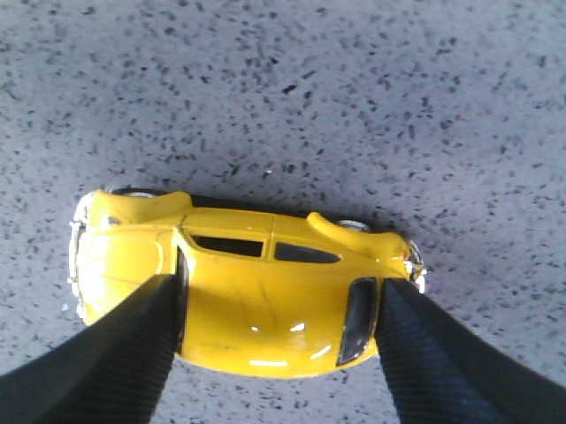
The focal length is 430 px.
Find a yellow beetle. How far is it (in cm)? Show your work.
Pixel: (279, 299)
Edge pixels: (230, 372), (254, 211)
Size in pixels = √((254 - 230)² + (372 - 211)²) = 163 px
Physical size ≈ 4.4 cm
Distance from the camera = focal length · physical size / size in pixels = 430 · 4.4 / 163 = 11.6 cm
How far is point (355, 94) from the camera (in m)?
0.134
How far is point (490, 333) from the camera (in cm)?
15.4
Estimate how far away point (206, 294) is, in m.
0.108
